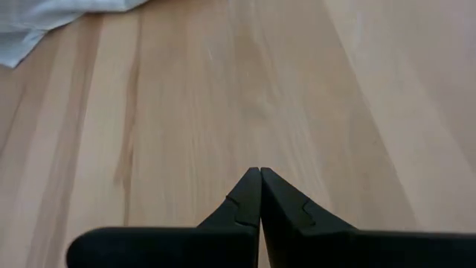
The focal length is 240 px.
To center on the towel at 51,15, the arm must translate left.
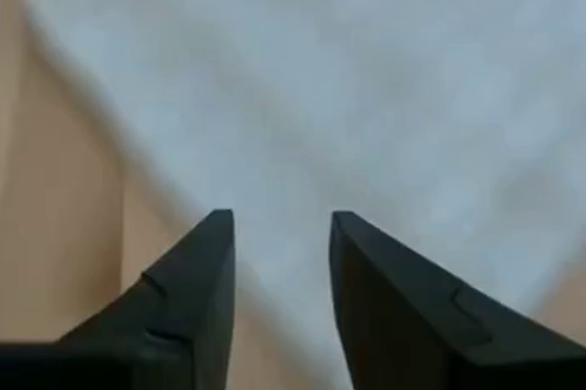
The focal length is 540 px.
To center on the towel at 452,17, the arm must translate right.
